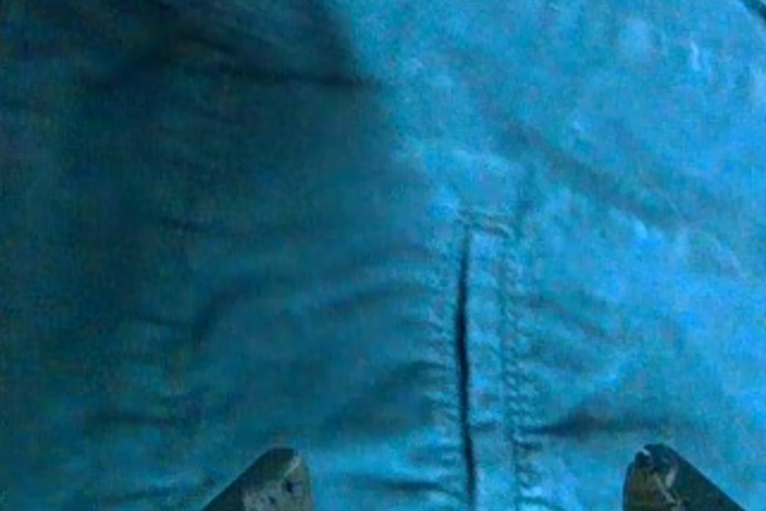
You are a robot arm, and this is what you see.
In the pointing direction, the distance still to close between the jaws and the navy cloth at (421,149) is 4.3 in.
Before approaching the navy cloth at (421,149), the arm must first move 0.5 in left and 0.0 in up.
